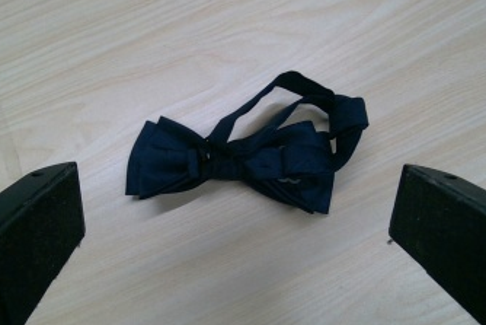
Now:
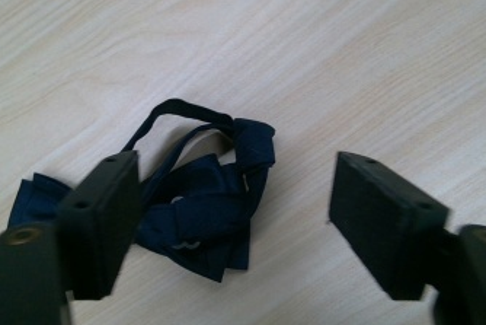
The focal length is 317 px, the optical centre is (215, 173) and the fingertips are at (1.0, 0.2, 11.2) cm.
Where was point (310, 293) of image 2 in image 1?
[376, 241]
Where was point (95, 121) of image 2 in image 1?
[212, 87]
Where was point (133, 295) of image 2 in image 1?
[226, 224]
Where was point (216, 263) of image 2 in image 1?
[309, 199]
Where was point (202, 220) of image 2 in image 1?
[305, 163]
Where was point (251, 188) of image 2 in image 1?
[339, 150]
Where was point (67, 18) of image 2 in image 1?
[197, 10]
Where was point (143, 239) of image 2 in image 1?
[251, 172]
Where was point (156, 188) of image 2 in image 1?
[268, 138]
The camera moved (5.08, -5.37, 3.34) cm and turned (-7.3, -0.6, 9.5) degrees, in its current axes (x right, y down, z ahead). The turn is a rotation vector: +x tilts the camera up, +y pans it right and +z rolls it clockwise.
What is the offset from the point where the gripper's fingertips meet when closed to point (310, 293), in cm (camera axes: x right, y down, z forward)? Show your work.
In image 1: (376, 241)
Lens distortion: small
Corrected for the turn = (376, 241) rotated by (7.3, 0.6, -9.5) degrees = (384, 173)
Parallax in y = 173 - 293 = -120 px
Pixels from centre = 173 - 173 = 0 px
Depth = (focal length * move down - pixels from centre * move ahead) / parallax = (317 * (-5.37) - 0 * 3.34) / (-120) = (-1702.29 - 0) / (-120) = -1702.29 / (-120) = 14.2 cm
Right of the camera = (x - centre x) * depth / focal length = (310 - 215) * 14.2 / 317 = 4.3 cm
Down from the camera = (y - centre y) * depth / focal length = (293 - 173) * 14.2 / 317 = 5.4 cm
Offset = (right, down, depth) - fingertips = (4.3, 5.4, 14.2) - (1.0, 0.2, 11.2) = (3.3, 5.2, 3.0) cm
Between the fingers? no
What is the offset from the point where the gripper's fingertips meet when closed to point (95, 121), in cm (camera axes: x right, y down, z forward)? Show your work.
In image 1: (212, 87)
Lens distortion: small
Corrected for the turn = (212, 87) rotated by (7.3, 0.6, -9.5) degrees = (197, 44)
Parallax in x = 197 - 95 = 102 px
Pixels from centre = 197 - 215 = -18 px
Depth = (focal length * move right - pixels from centre * move ahead) / parallax = (317 * 5.08 - (-18) * 3.34) / 102 = (1610.36 - (-60.12)) / 102 = 1670.48 / 102 = 16.4 cm
Right of the camera = (x - centre x) * depth / focal length = (95 - 215) * 16.4 / 317 = -6.2 cm
Down from the camera = (y - centre y) * depth / focal length = (121 - 173) * 16.4 / 317 = -2.7 cm
Offset = (right, down, depth) - fingertips = (-6.2, -2.7, 16.4) - (1.0, 0.2, 11.2) = (-7.2, -2.9, 5.2) cm
Between the fingers? no
